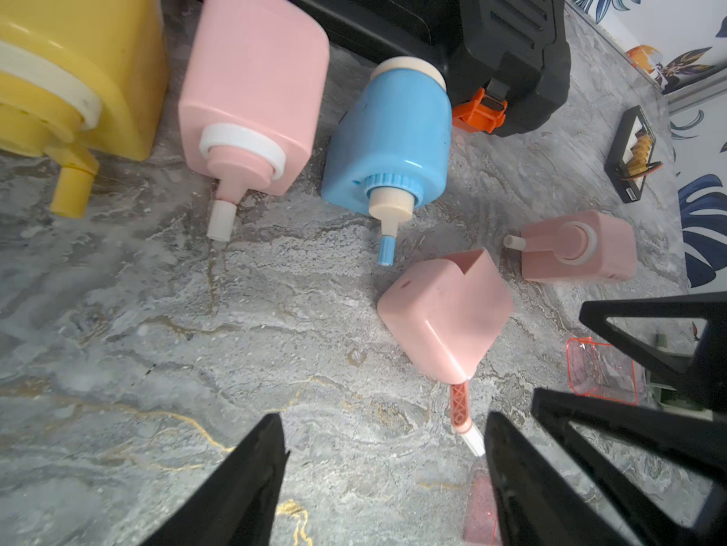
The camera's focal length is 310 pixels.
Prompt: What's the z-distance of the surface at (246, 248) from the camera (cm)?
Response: 19.3cm

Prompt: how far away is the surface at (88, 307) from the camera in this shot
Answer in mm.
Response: 161mm

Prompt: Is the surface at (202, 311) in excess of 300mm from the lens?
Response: No

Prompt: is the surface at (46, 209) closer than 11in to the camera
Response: Yes

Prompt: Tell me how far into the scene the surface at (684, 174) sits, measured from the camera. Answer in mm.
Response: 569mm

